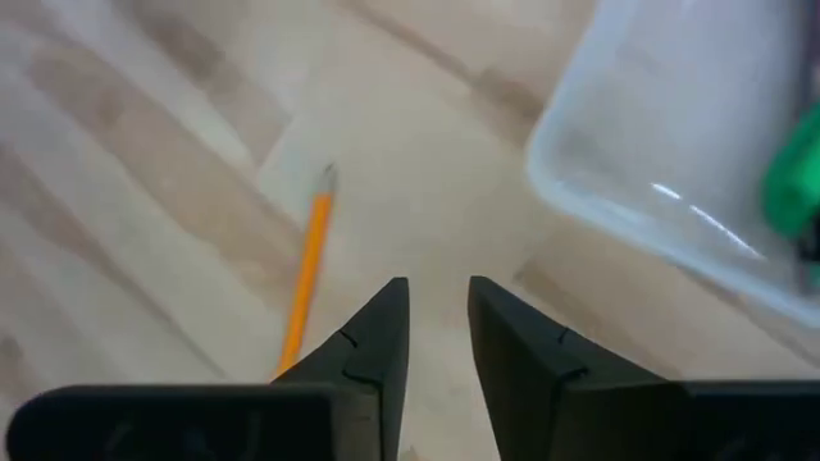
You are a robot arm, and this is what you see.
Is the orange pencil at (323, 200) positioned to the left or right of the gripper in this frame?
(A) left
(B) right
(A) left
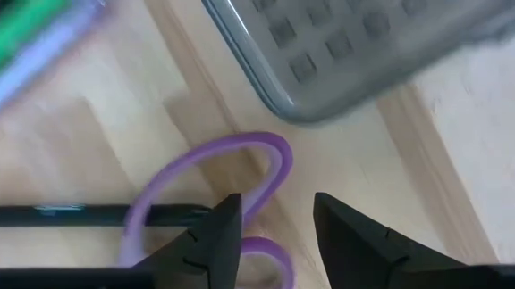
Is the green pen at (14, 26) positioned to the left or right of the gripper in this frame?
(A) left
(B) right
(A) left
